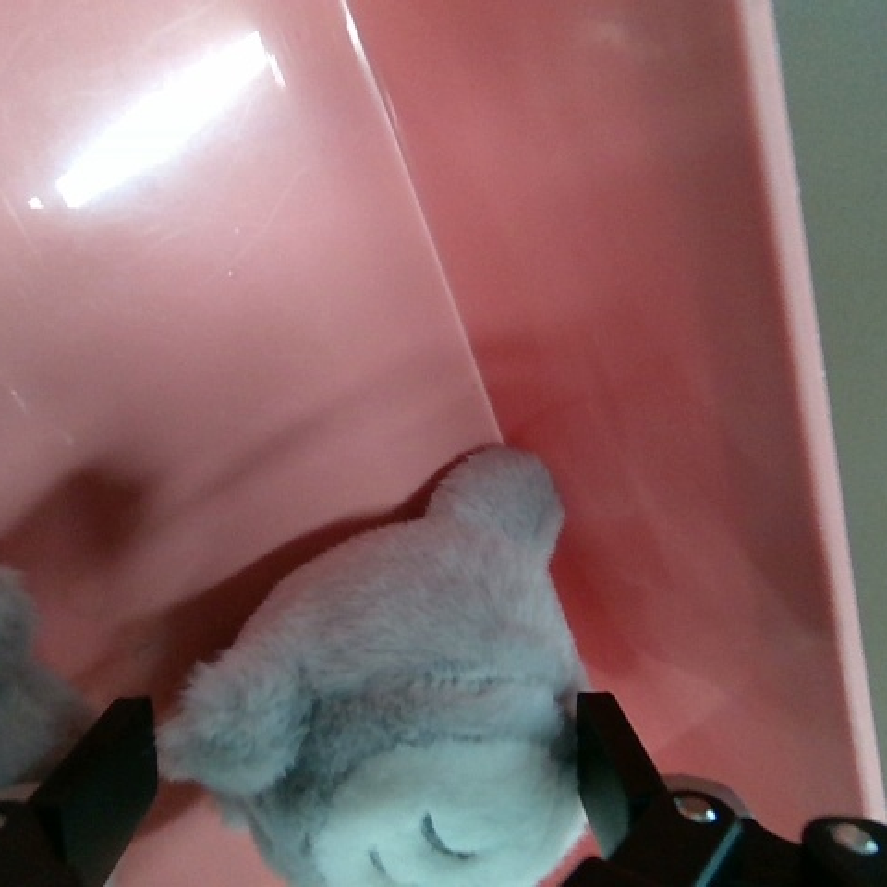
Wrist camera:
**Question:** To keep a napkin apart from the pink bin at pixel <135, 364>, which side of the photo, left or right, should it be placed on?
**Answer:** Right.

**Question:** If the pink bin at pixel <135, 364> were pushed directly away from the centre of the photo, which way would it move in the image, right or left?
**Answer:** Left.

